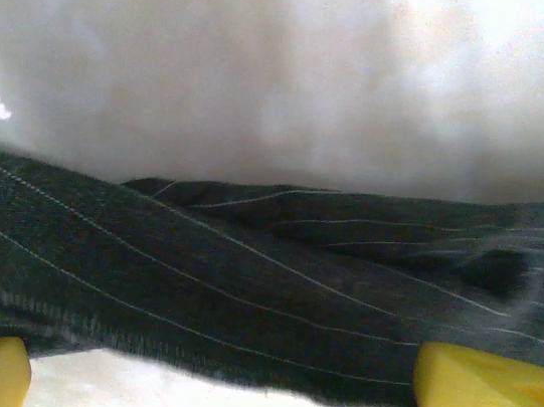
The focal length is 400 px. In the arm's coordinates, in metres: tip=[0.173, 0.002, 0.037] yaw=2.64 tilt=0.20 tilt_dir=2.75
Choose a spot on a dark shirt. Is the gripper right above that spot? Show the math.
Dark shirt: pixel (204, 292)
Where the gripper would land: (218, 349)
Offset right in the picture ≈ -0.002 m
Offset up in the picture ≈ 0.012 m
Picture right, in the arm's axes = (cos(yaw), sin(yaw)) = (cos(2.64), sin(2.64)) = (-0.877, 0.481)
Picture up, in the arm's axes = (-sin(yaw), cos(yaw)) = (-0.481, -0.877)
Move = offset right · picture right + offset up · picture up = -0.002 · (-0.877, 0.481) + 0.012 · (-0.481, -0.877) = (-0.004, -0.011) m
New position = tip + move = (0.173, 0.002) + (-0.004, -0.011) = (0.169, -0.009) m
Distance to move = √((-0.004)² + (-0.011)²) = 0.012 m
Lined up (within 0.02 m)? 0.012 < 0.02, so yes
